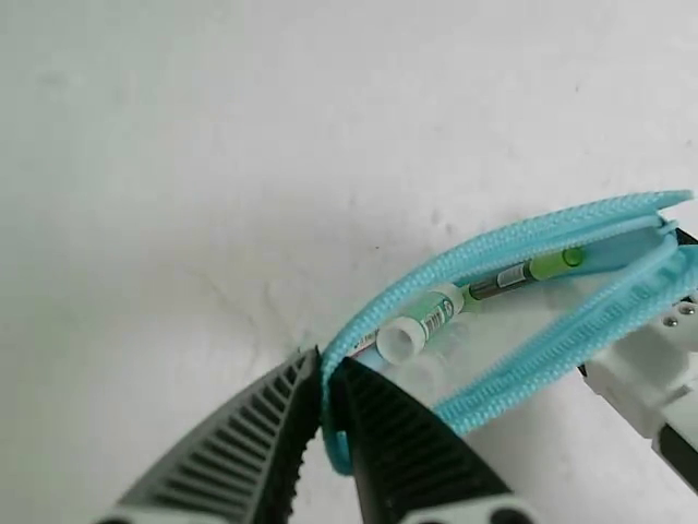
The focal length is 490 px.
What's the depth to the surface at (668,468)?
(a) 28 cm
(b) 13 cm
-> a
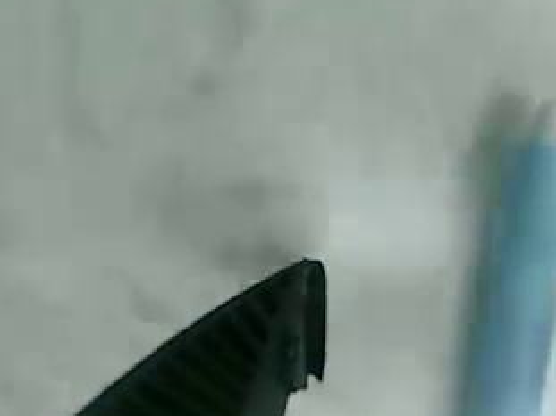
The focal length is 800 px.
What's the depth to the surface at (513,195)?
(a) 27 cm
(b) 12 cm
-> b
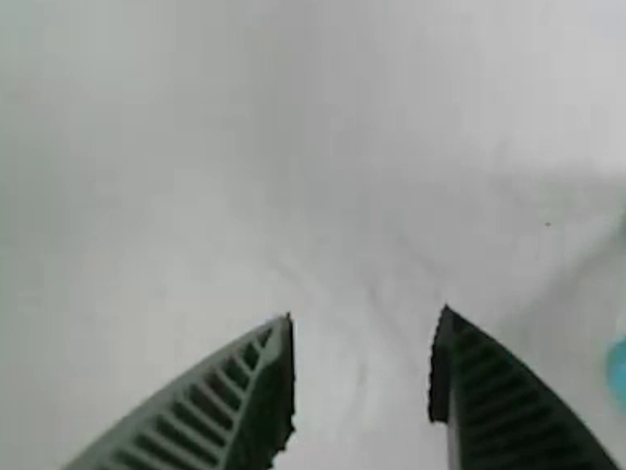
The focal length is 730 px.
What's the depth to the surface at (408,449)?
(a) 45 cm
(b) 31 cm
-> b
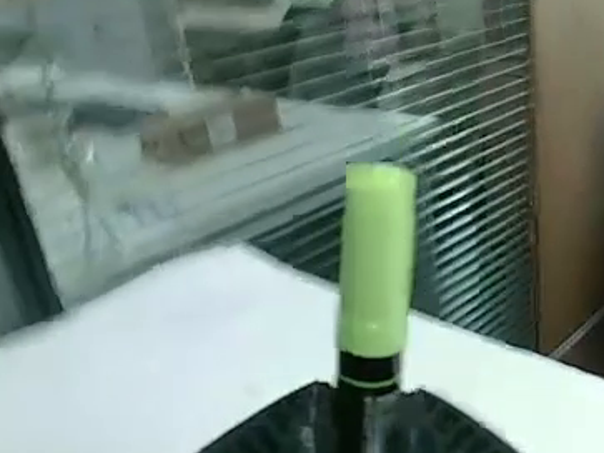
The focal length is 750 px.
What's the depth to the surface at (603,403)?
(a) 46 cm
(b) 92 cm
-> a
